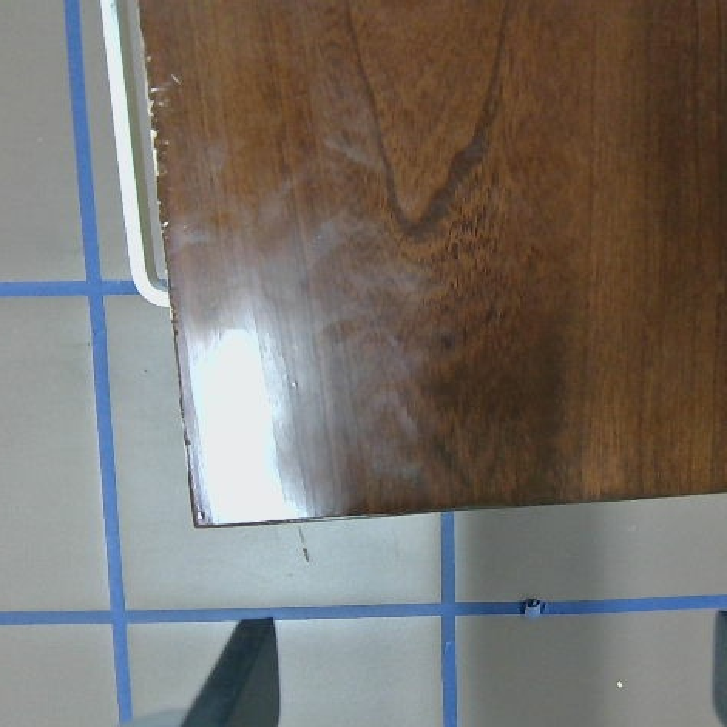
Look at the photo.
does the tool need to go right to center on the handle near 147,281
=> no
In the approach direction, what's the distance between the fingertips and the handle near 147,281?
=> 18.8 centimetres
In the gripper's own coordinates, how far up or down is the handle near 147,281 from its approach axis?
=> 8.0 centimetres up
